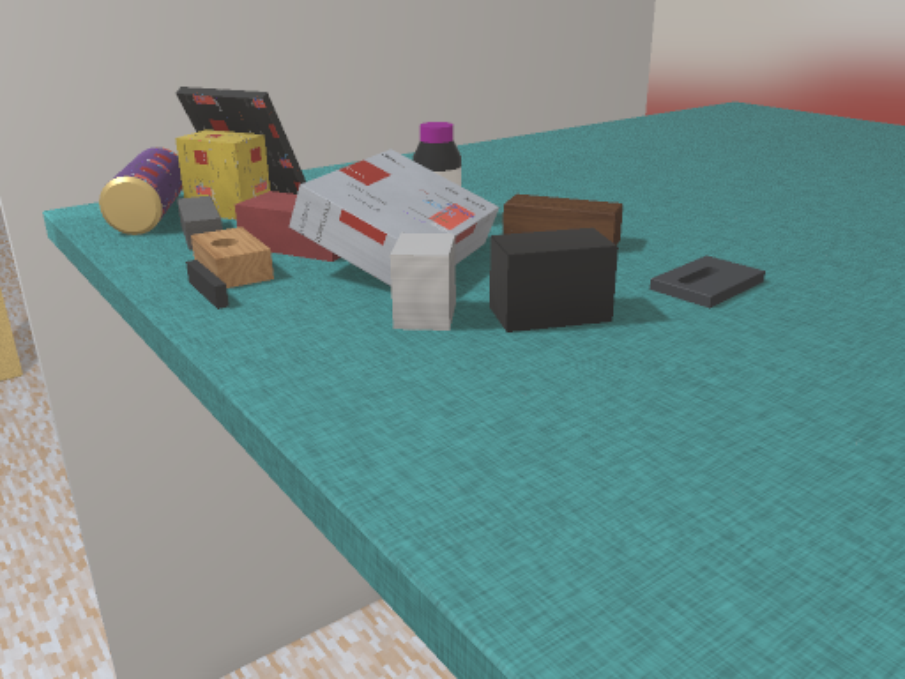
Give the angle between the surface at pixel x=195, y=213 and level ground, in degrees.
Approximately 1 deg

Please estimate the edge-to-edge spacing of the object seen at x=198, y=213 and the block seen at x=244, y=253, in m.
Approximately 0.031 meters

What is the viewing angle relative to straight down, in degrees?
Approximately 65 deg

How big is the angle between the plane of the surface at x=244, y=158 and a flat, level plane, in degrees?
Approximately 89 deg

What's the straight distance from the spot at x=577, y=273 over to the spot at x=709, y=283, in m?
Approximately 0.120 meters

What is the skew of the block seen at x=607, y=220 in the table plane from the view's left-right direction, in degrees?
Approximately 22 deg

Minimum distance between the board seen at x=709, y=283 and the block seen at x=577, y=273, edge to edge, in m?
Approximately 0.050 meters

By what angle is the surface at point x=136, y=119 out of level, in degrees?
Approximately 90 deg

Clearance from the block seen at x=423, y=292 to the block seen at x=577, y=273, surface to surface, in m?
Approximately 0.024 meters

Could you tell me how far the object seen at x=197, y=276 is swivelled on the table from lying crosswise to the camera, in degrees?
Approximately 56 deg

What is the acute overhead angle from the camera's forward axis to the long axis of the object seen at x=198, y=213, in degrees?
Approximately 21 deg

